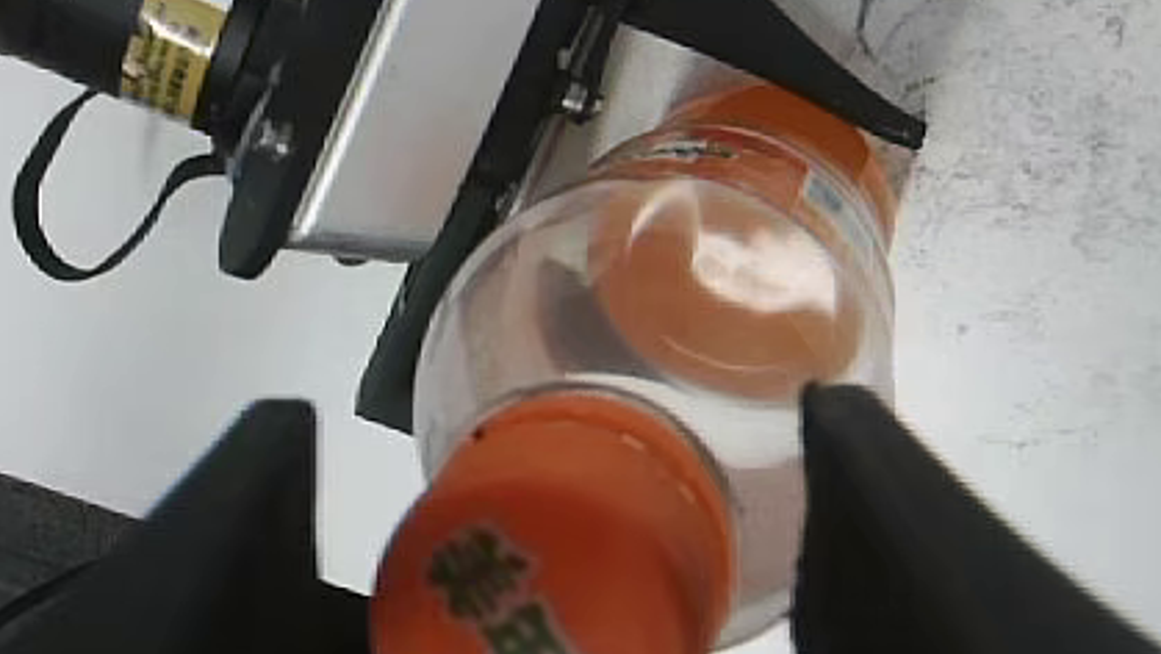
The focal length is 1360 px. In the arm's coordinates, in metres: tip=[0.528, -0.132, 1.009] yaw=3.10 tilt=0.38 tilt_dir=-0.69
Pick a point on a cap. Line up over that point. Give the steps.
Cap: at (552, 616)
Going straight down, the gripper lands at: (558, 501)
Offset right in the image ≈ 0.004 m
Offset up in the image ≈ -0.002 m
Image right, in the arm's axes = (cos(yaw), sin(yaw)) = (cos(3.10), sin(3.10)) = (-0.999, 0.042)
Image up, in the arm's axes = (-sin(yaw), cos(yaw)) = (-0.042, -0.999)
Move = offset right × image right + offset up × image up = 0.004 × (-0.999, 0.042) + (-0.002) × (-0.042, -0.999) = (-0.004, 0.002) m
Target = tip + move = (0.528, -0.132) + (-0.004, 0.002) = (0.524, -0.130) m
Length of the move = √((-0.004)² + 0.002²) = 0.004 m
Already lined up (within 0.02 m)? 0.004 < 0.02, so yes
